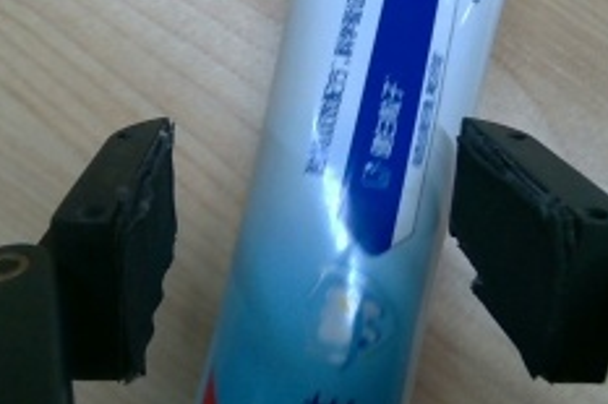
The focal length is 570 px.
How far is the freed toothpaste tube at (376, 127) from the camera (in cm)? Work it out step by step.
True size ≈ 3.7 cm
Edges: (269, 105), (452, 144)
Size in the image = √((452 - 269)² + (144 - 105)²) = 187 px
Depth = focal length · true size / size in the image = 570 · 3.7 / 187 = 11.3 cm
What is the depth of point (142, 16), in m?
0.15
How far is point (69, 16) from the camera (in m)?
0.15
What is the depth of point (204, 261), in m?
0.13
